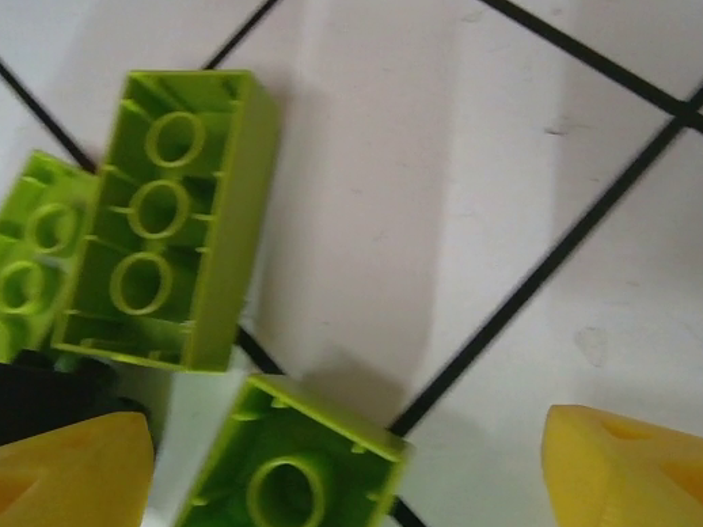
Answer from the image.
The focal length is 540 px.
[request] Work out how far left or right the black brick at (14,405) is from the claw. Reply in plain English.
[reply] The arm's lateral step to align the jaws with the black brick at (14,405) is 6.3 cm left.
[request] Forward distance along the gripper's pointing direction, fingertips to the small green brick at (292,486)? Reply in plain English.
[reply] For the fingertips to be even with the small green brick at (292,486), the arm must advance 0.6 cm.
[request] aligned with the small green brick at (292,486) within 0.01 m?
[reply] no
